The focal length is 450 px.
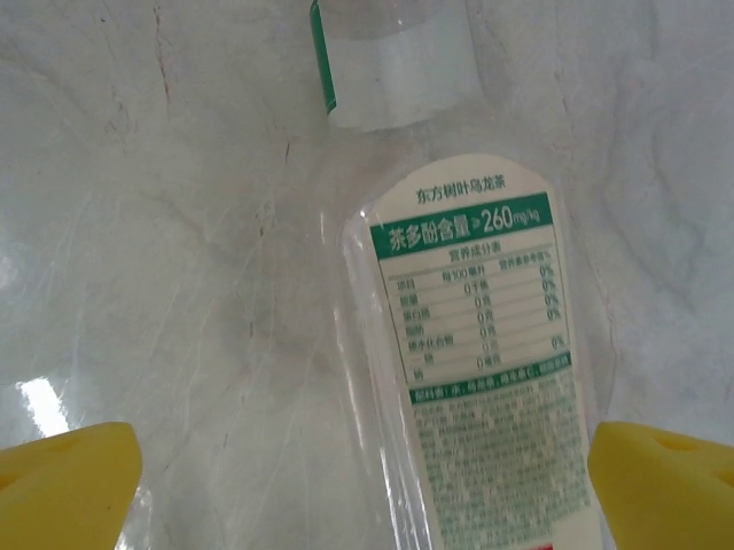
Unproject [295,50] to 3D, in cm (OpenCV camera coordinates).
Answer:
(-2.1, -7.2, 14.3)

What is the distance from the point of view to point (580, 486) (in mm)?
99

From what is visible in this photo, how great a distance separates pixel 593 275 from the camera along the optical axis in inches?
6.57

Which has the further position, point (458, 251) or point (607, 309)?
point (607, 309)

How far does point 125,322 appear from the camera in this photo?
143 mm

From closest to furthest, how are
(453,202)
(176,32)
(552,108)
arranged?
(453,202) → (176,32) → (552,108)

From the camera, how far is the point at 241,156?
0.14 meters

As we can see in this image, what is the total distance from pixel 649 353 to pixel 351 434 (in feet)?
0.39

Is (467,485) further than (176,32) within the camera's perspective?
No

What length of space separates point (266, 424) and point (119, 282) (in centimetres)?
6.7

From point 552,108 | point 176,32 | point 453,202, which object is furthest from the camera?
point 552,108

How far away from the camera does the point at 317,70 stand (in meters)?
0.14

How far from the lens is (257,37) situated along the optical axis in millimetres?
141

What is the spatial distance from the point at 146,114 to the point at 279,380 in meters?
0.10

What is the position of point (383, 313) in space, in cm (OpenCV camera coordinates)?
(0.5, 0.8, 9.3)

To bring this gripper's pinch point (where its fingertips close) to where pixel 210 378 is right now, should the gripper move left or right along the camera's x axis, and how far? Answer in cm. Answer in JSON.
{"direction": "left", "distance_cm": 5.0}

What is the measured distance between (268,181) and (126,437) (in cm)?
8.6

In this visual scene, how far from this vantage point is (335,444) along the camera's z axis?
15.8 cm

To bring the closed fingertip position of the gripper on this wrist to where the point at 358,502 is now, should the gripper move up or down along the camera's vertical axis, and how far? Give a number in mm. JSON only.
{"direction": "down", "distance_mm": 46}

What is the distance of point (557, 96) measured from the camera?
6.22 inches

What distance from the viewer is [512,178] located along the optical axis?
9.4cm

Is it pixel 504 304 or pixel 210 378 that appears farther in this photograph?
pixel 210 378

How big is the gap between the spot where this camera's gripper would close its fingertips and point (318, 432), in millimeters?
68

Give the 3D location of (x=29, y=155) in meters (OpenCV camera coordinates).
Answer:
(-0.100, -0.037, 0.134)

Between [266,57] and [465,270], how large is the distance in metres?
0.10

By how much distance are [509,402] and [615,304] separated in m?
0.10

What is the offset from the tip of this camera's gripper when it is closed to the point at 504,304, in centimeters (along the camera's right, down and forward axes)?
(2.9, -2.9, 0.0)
